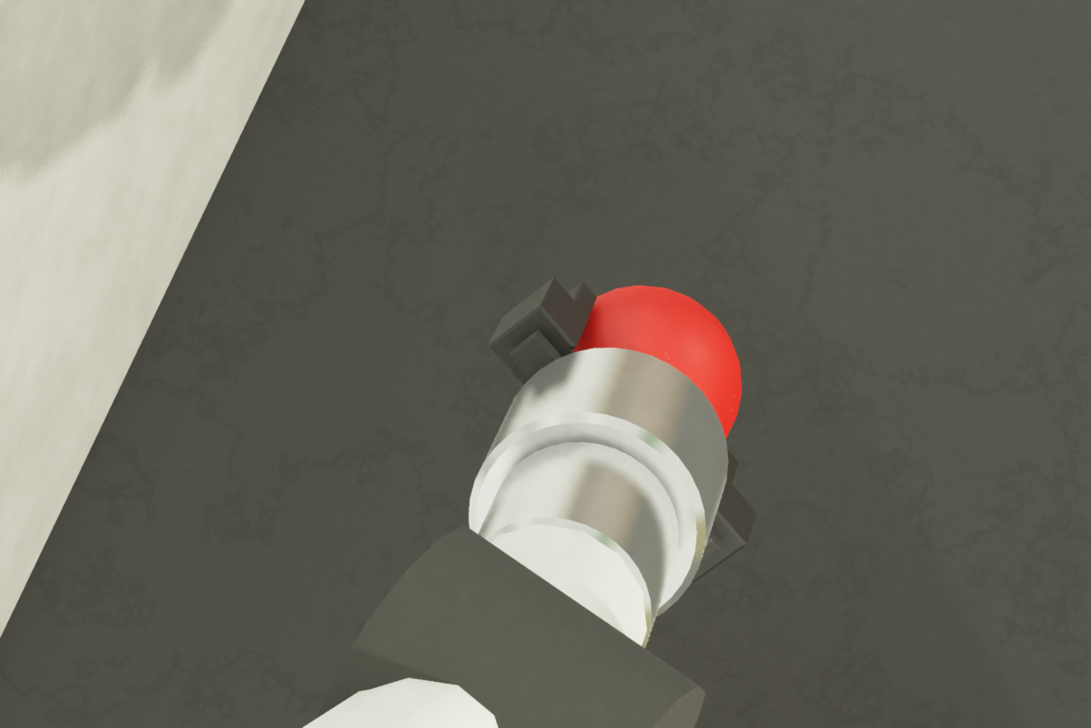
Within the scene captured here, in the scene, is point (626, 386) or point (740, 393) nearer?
point (626, 386)

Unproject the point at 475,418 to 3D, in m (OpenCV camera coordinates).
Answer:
(-0.029, 0.023, 1.696)

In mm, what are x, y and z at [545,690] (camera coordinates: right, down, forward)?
(0, 87, 1083)

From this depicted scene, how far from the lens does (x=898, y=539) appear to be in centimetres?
167.2

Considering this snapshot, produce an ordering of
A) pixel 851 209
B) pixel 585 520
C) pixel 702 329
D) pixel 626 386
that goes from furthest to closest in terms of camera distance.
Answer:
pixel 851 209 > pixel 702 329 > pixel 626 386 > pixel 585 520

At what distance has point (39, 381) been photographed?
158.6cm

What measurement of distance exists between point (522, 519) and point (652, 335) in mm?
168

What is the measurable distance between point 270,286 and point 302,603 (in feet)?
0.472

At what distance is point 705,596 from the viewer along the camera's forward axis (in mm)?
1664

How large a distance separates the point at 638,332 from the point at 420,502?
36.6cm

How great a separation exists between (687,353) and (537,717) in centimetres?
27.4

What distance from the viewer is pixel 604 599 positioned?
1144mm

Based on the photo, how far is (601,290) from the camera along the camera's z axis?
1.717 metres

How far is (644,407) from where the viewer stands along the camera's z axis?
1.247 meters

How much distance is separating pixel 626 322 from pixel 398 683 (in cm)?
27.4

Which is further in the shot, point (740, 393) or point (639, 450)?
point (740, 393)

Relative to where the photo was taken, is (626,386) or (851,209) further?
(851,209)

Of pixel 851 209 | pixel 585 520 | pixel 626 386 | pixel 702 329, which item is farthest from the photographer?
pixel 851 209

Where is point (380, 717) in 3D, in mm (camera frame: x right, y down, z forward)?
(-44, 94, 1075)

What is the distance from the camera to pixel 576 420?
1.233m

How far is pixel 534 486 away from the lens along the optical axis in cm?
120.3

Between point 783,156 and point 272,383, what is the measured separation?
24.1cm

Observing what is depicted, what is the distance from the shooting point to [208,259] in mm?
1726
